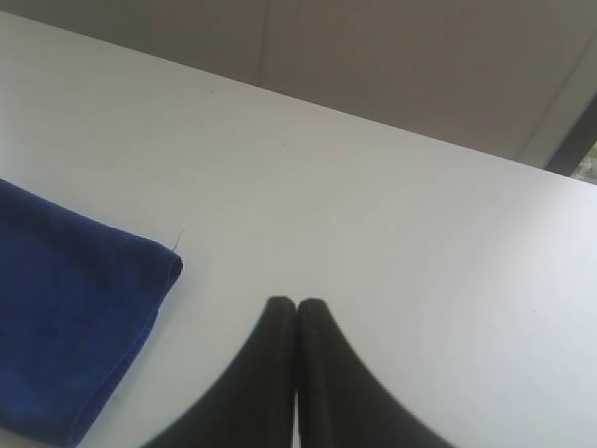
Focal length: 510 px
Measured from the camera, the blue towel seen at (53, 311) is 0.41 m away.
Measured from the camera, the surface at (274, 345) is 0.09 m away.
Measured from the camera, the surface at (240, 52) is 0.97 m away.
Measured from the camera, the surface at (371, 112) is 1.04 m away.
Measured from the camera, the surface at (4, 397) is 0.36 m away.
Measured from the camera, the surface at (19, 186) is 0.50 m away.
